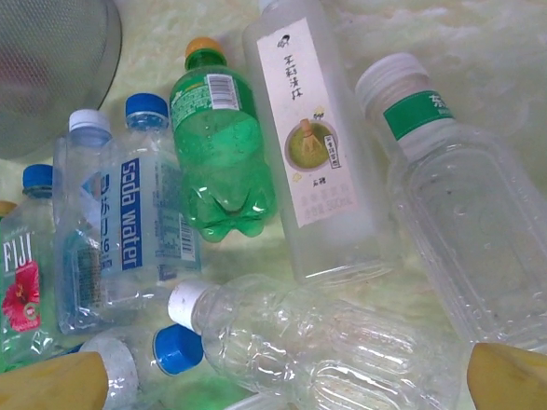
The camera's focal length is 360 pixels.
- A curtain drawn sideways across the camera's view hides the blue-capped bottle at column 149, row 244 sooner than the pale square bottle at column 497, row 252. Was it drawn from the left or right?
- Left.
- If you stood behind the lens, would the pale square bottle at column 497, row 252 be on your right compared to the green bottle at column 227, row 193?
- Yes.
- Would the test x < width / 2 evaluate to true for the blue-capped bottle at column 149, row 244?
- Yes.
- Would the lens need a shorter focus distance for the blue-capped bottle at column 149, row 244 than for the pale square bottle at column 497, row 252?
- No.
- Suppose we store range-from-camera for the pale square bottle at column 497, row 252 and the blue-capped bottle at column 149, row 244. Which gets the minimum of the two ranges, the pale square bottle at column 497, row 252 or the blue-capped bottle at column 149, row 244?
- The pale square bottle.
